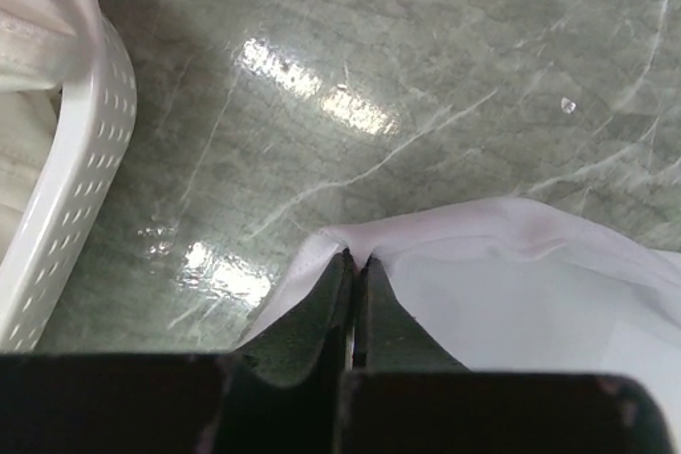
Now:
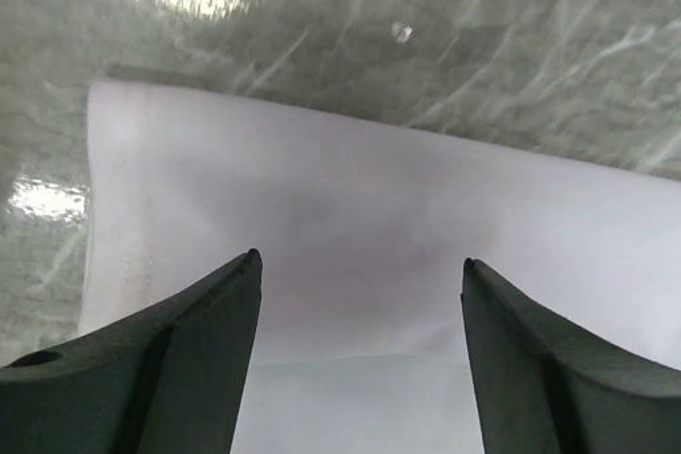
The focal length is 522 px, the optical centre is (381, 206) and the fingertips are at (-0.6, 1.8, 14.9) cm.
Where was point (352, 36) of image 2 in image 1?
[528, 101]
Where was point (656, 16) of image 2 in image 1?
out of view
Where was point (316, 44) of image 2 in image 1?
[500, 101]
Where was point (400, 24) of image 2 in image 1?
[567, 99]
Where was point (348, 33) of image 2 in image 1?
[526, 98]
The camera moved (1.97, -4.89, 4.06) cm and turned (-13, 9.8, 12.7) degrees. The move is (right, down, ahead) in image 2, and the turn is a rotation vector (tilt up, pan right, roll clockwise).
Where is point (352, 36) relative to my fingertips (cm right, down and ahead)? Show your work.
Match in image 1: (528, 101)
Lens distortion: small
With the camera's turn undone = (528, 101) rotated by (13, -9.8, -12.7) degrees = (402, -47)
Shift in y = -47 - 36 = -83 px
Pixels from centre = -47 - 206 = -253 px
Depth = (focal length · move down - pixels from centre · move ahead) / shift = (522 · (-4.89) - (-253) · 4.06) / (-83) = (-2552.58 - (-1027.18)) / (-83) = -1525.4 / (-83) = 18.4 cm
Right of the camera = (x - centre x) · depth / focal length = (352 - 381) · 18.4 / 522 = -1.0 cm
Down from the camera = (y - centre y) · depth / focal length = (36 - 206) · 18.4 / 522 = -6.0 cm
Offset = (right, down, depth) - fingertips = (-1.0, -6.0, 18.4) - (-0.6, 1.8, 14.9) = (-0.4, -7.8, 3.5) cm
Between the fingers? no
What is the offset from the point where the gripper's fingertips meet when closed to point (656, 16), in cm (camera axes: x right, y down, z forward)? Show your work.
Match in image 1: out of view, so can't triangulate
Depth by eye ≈ 21.0 cm
Right of the camera = (x - centre x) · depth / focal length = (656 - 381) · 21.0 / 522 = 11.1 cm
Down from the camera = (y - centre y) · depth / focal length = (16 - 206) · 21.0 / 522 = -7.6 cm
Offset = (right, down, depth) - fingertips = (11.1, -7.6, 21.0) - (-0.6, 1.8, 14.9) = (11.7, -9.4, 6.1) cm
Between the fingers? no
